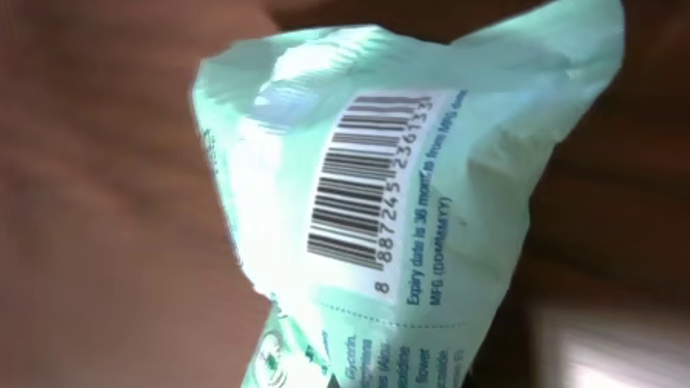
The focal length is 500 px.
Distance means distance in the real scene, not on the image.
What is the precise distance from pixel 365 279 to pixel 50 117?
17.0 cm

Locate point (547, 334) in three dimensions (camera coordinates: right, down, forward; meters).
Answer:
(0.042, 0.029, 0.098)

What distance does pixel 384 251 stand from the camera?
0.226 ft

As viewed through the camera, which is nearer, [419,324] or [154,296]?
[419,324]

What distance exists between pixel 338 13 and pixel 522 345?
8.2 centimetres

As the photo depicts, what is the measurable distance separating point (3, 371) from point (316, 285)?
1.003 feet

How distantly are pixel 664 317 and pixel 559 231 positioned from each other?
0.078 feet

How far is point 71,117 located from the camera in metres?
0.185

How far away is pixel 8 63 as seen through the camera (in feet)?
0.664

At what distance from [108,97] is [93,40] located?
1.8 cm

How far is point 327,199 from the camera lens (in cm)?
7.4

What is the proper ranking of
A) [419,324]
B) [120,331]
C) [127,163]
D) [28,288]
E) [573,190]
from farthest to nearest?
[28,288] → [120,331] → [127,163] → [573,190] → [419,324]

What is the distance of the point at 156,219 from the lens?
17.0 centimetres

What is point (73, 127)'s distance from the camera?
186 millimetres

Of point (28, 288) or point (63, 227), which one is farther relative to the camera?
point (28, 288)

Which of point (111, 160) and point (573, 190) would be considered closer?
point (573, 190)

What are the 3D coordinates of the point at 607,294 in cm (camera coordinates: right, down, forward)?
(5.0, 1.9, 8.9)

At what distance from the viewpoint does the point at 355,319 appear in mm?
73

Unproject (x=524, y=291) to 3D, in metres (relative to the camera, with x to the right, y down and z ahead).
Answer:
(0.037, 0.020, 0.099)

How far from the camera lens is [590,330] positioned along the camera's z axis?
0.303 feet

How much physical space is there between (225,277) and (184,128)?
46 mm

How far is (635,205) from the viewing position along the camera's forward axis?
0.083m

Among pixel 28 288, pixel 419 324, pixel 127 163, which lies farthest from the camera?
pixel 28 288
